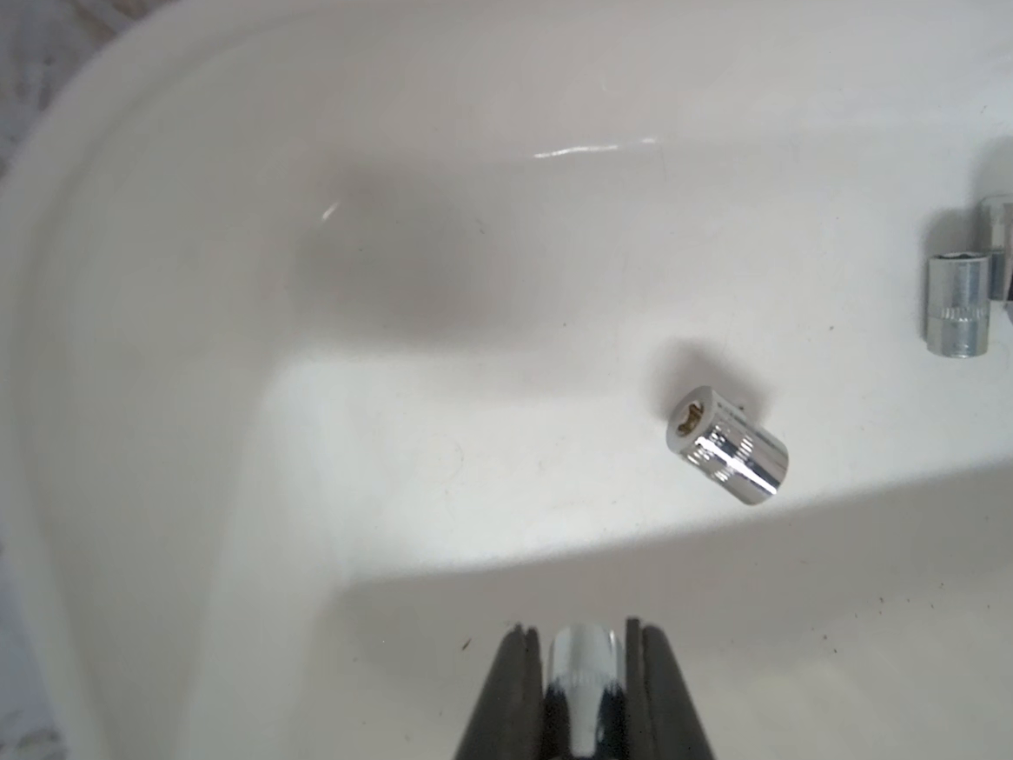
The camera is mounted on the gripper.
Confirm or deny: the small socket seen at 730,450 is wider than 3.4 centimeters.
No.

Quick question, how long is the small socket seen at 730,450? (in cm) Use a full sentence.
Tip to tip, the small socket seen at 730,450 measures about 3.2 centimeters.

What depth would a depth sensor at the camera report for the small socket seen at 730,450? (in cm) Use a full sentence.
As far as I can tell, the small socket seen at 730,450 is 14.0 centimeters from the camera.

